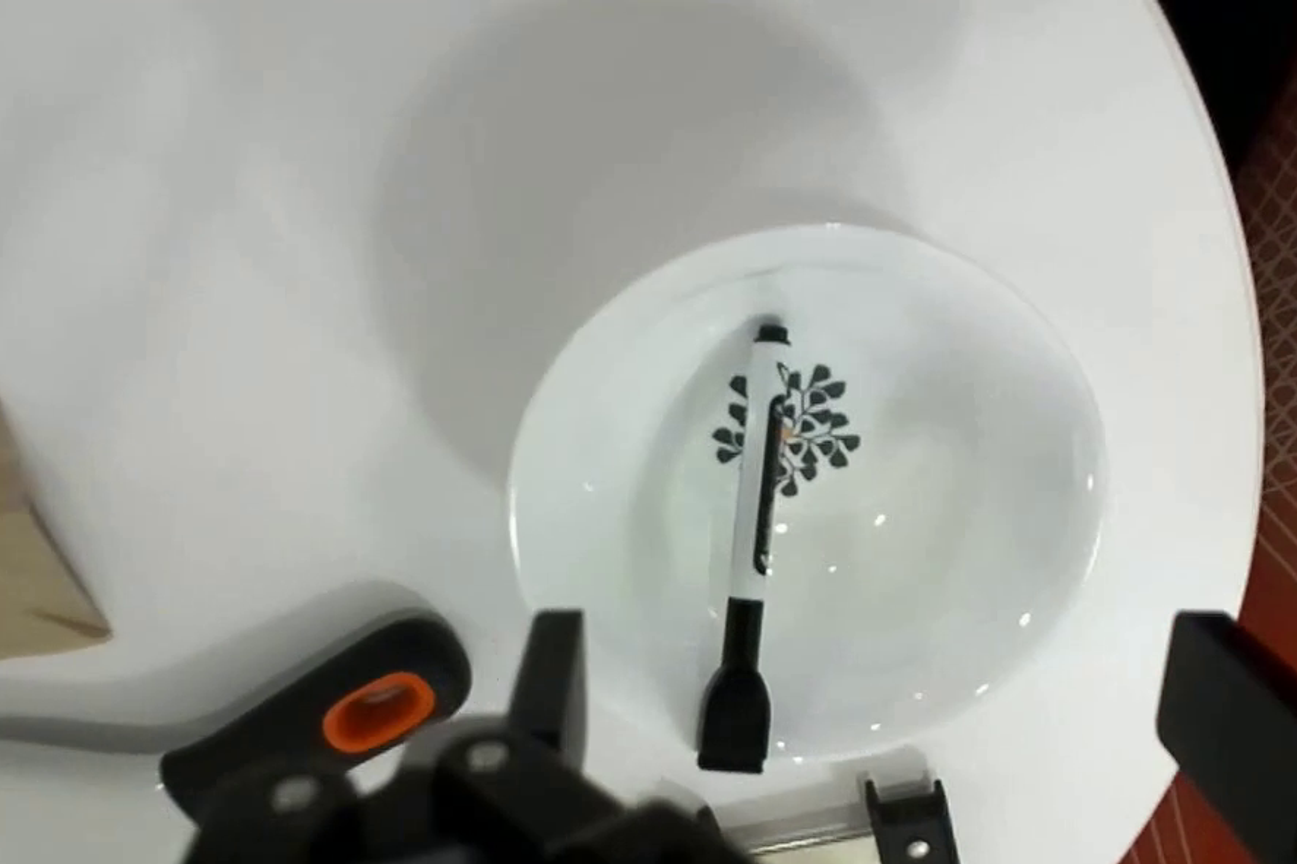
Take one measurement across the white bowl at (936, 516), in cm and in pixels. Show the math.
True size ~ 13.3 cm
Opposite edges: (627, 661), (1017, 297)
Size in pixels = sqrt((1017 - 627)**2 + (661 - 297)**2) = 533 px
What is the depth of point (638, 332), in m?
0.25
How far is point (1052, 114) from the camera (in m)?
0.28
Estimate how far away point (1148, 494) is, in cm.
33.6
